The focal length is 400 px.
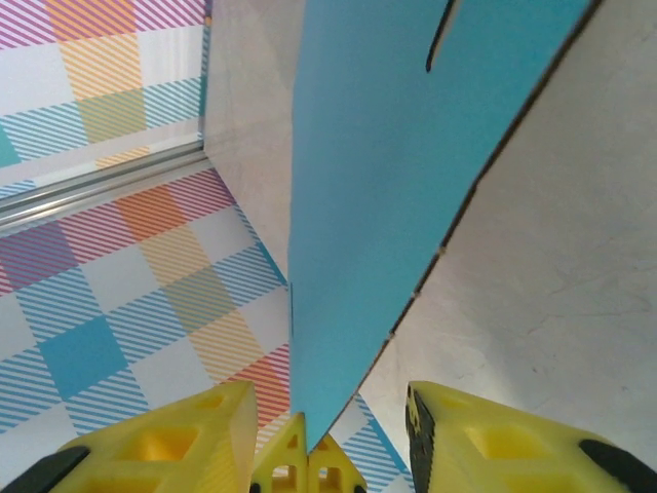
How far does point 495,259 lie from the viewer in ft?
0.962

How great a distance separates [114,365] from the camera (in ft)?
1.847

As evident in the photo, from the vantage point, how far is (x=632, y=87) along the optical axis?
0.189 m

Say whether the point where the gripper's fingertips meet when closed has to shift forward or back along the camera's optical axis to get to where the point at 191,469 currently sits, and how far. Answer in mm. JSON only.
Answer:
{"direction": "back", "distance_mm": 35}

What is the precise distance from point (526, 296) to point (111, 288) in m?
0.567

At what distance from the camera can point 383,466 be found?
2.002 feet

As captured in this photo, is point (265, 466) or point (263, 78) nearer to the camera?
point (265, 466)

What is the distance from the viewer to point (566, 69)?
0.208 metres

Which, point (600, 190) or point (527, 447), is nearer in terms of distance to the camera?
point (527, 447)

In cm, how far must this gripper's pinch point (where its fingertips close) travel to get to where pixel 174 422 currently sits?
3.6

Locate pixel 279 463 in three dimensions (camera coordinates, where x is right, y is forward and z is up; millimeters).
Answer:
(-18, 165, -89)

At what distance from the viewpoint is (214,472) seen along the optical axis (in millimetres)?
62

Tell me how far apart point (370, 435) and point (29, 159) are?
0.640m

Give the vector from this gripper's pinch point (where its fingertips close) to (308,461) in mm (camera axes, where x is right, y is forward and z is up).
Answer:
(-8, 77, -55)

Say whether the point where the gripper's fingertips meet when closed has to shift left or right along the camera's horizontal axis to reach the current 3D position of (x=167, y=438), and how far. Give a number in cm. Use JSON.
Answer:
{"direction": "left", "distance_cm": 3.0}

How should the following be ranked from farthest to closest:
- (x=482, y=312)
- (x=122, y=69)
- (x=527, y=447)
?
(x=122, y=69)
(x=482, y=312)
(x=527, y=447)

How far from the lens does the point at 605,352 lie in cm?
25.4

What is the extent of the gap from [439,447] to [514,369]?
0.966 ft

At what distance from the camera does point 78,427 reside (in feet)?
1.702

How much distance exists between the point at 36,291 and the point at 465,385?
58.6 cm

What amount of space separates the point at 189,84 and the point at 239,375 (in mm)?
445

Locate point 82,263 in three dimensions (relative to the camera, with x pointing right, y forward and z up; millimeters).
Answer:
(-368, 611, -24)

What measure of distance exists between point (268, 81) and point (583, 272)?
0.356 metres

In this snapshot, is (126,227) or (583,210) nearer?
(583,210)

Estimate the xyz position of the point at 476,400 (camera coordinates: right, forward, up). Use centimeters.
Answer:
(3.0, 7.8, -3.0)

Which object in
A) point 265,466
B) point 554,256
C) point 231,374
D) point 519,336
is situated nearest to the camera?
point 265,466

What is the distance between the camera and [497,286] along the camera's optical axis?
30.1 centimetres
